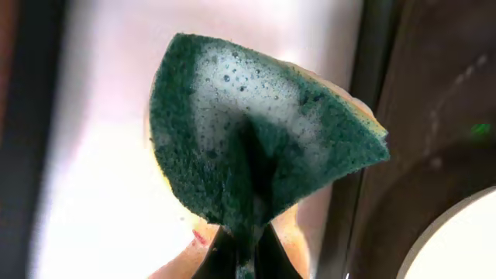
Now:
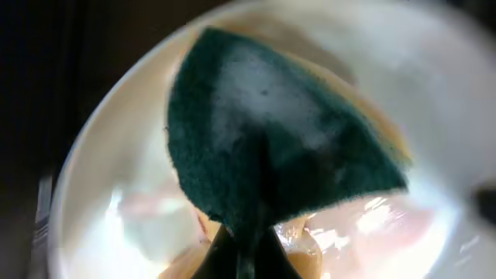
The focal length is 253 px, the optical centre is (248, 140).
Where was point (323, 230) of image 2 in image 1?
out of view
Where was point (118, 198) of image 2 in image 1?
out of view
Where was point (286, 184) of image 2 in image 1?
moved
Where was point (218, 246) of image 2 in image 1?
on the gripper
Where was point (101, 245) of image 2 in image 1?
out of view
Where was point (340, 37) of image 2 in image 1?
out of view
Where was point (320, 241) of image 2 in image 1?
out of view
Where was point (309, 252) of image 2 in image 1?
out of view
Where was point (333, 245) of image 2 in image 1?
out of view
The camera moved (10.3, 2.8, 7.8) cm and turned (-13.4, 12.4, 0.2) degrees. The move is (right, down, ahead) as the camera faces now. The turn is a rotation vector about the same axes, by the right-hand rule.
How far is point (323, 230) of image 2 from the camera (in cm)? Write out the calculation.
Match in image 1: out of view, so can't triangulate
Estimated depth ~ 11.7 cm
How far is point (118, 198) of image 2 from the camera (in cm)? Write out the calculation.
Match in image 1: out of view, so can't triangulate
Estimated depth ~ 10.7 cm
